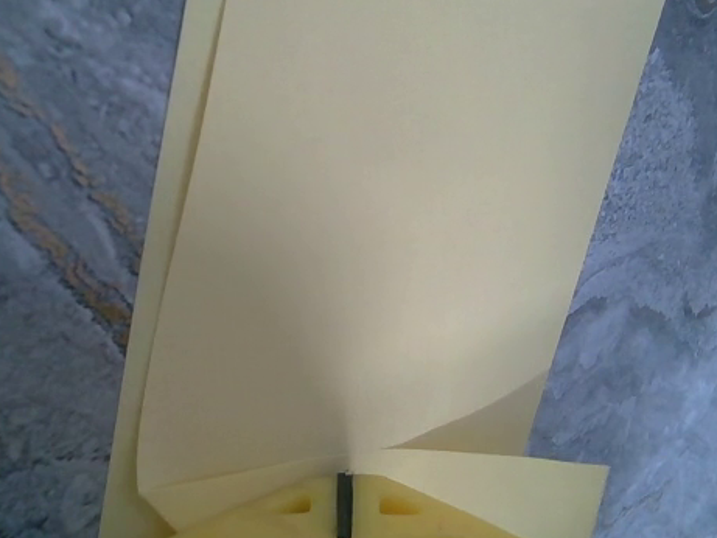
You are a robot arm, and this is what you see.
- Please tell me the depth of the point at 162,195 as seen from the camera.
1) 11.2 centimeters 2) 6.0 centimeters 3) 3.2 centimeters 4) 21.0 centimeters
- 2
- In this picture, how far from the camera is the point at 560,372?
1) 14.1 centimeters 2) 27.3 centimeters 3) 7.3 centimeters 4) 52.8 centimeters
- 1
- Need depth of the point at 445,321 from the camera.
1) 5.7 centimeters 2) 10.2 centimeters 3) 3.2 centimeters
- 2
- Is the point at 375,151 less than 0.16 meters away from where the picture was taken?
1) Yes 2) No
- 1
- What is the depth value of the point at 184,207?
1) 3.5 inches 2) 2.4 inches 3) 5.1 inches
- 2
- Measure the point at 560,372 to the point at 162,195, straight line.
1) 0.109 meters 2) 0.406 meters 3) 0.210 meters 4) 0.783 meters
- 1
